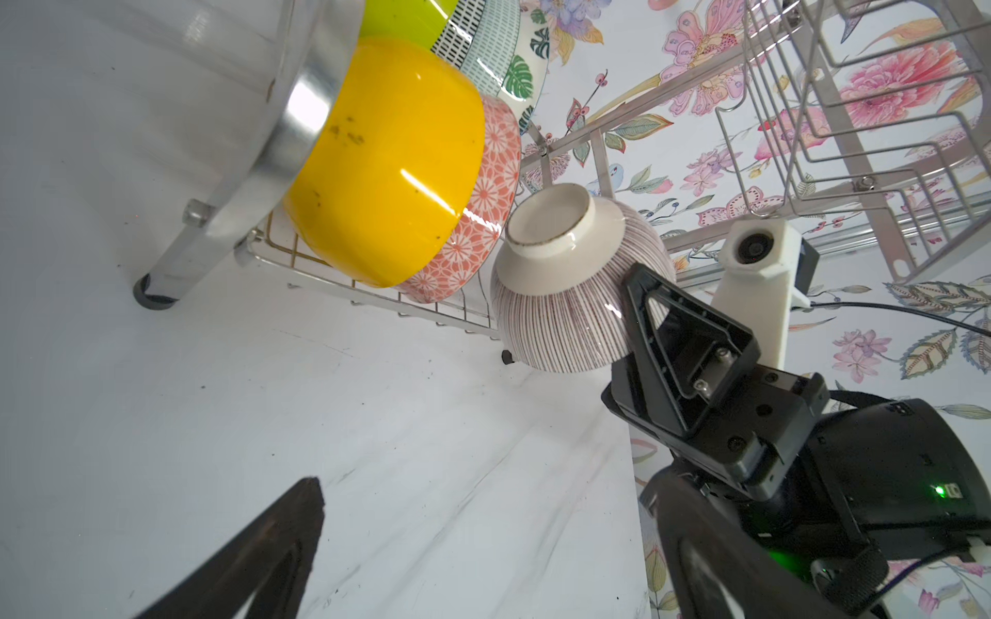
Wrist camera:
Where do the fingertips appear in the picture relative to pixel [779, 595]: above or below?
above
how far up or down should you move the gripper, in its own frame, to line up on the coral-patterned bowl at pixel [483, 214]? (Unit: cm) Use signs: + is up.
5.0
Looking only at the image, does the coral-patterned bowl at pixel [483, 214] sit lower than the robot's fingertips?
no
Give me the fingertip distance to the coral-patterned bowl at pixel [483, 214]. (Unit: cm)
10.8
